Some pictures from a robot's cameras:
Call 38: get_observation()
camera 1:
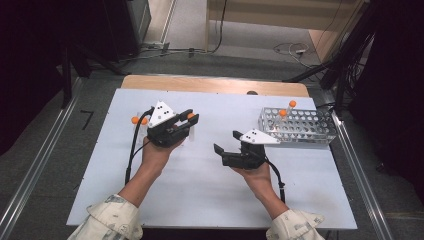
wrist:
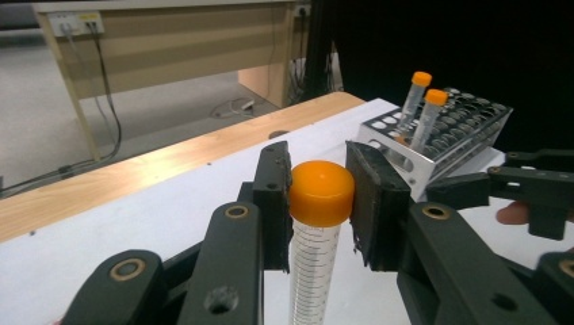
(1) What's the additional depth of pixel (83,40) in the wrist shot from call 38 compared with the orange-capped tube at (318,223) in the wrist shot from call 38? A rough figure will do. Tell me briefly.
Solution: My estimate is 1072 millimeters.
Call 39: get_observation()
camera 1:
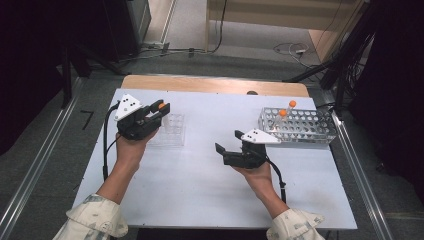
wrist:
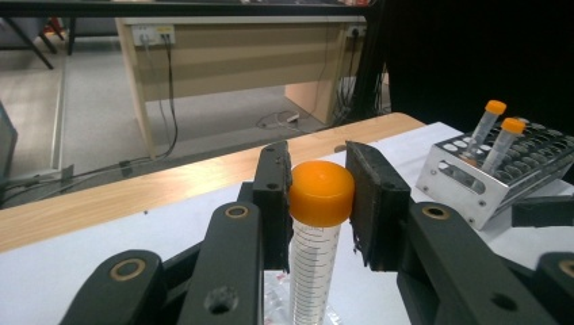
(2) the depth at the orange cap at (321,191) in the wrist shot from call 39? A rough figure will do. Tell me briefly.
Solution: Maybe 93 millimeters.
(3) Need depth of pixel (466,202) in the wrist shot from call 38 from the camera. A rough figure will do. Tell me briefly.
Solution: Pixel (466,202) in the wrist shot from call 38 sits about 205 millimeters away.
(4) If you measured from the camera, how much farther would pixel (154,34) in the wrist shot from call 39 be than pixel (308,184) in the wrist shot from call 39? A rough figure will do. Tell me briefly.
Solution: Roughly 1176 millimeters farther from the camera.
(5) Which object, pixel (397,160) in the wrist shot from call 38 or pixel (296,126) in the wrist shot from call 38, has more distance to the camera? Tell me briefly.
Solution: Pixel (296,126) in the wrist shot from call 38 is further.
